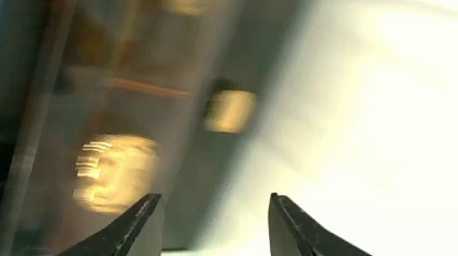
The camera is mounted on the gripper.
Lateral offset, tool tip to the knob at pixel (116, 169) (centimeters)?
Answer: Estimate: 8 cm to the left.
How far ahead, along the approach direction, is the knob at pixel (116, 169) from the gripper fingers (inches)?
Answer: 5 in along the approach axis.
